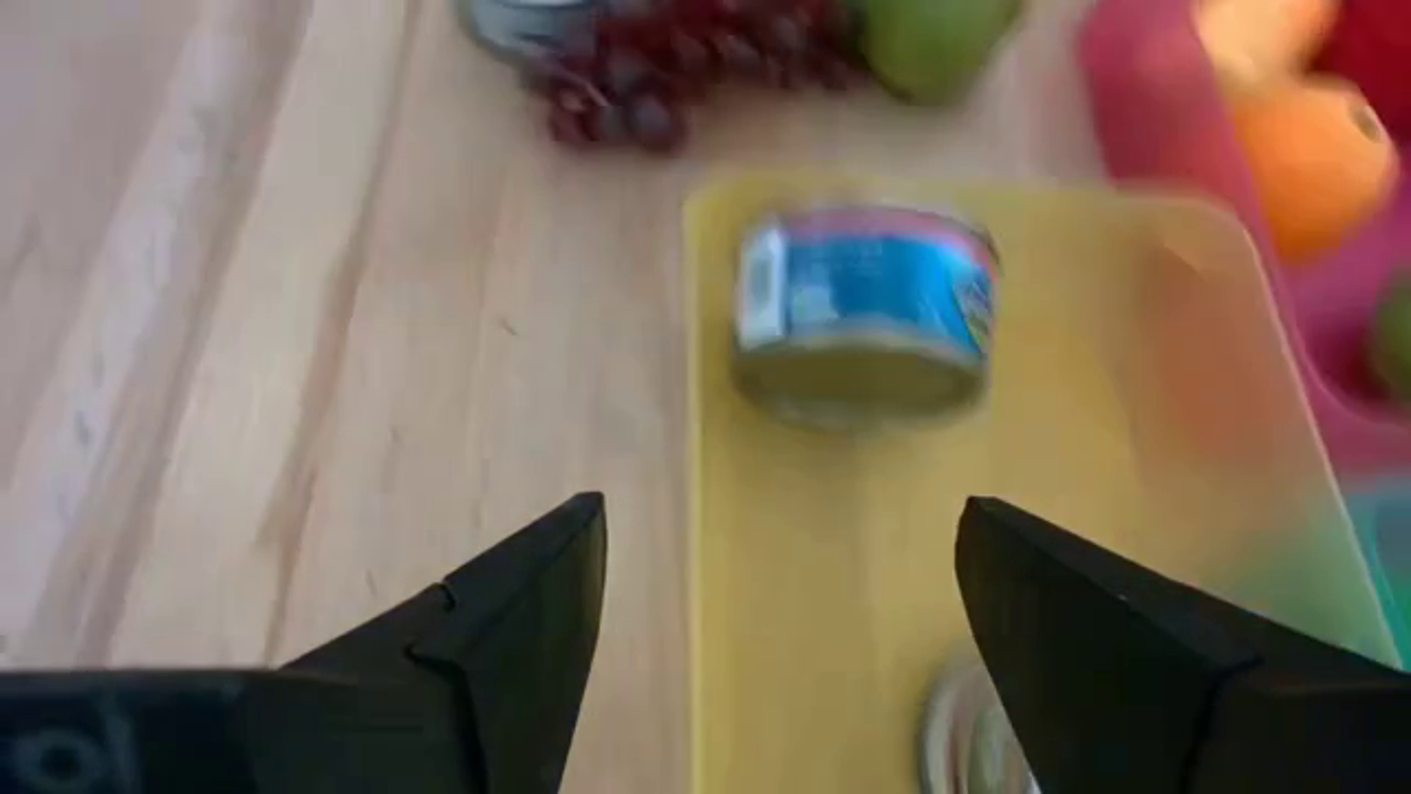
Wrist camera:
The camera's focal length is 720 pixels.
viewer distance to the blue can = 19 cm
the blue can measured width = 7 cm
